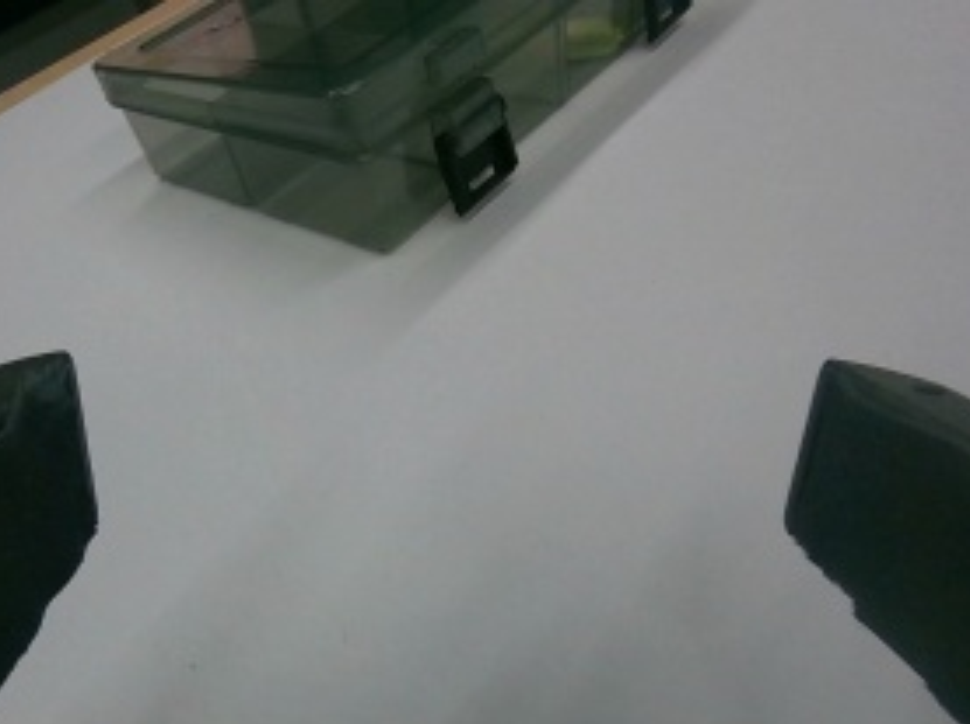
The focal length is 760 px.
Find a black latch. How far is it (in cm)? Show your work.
Pixel: (474, 152)
Edge pixels: (462, 93), (486, 195)
Size in pixels = sqrt((486 - 462)^2 + (195 - 93)^2) = 105 px
Real size ≈ 3.1 cm
Depth = focal length * real size / size in pixels = 760 * 3.1 / 105 = 22.4 cm
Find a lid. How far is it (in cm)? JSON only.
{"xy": [309, 75], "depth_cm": 20.7}
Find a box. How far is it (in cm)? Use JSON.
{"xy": [337, 113], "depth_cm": 19.5}
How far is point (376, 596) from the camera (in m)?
0.151
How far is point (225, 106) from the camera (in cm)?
22.8
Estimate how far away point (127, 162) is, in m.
0.318
